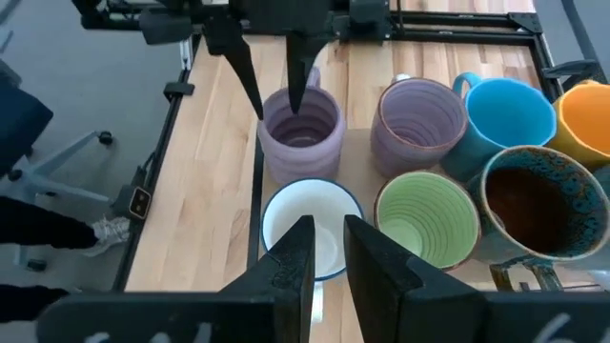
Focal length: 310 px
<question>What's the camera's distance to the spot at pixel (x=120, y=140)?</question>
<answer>Depth: 143.8 cm.</answer>
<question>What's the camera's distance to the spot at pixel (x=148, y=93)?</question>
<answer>Depth: 155.7 cm.</answer>
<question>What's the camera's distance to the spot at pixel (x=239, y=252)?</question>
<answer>Depth: 49.0 cm.</answer>
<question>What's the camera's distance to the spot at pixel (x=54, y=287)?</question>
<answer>Depth: 120.3 cm.</answer>
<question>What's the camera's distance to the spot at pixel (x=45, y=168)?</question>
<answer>Depth: 126.3 cm.</answer>
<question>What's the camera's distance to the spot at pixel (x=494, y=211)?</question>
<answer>Depth: 30.0 cm.</answer>
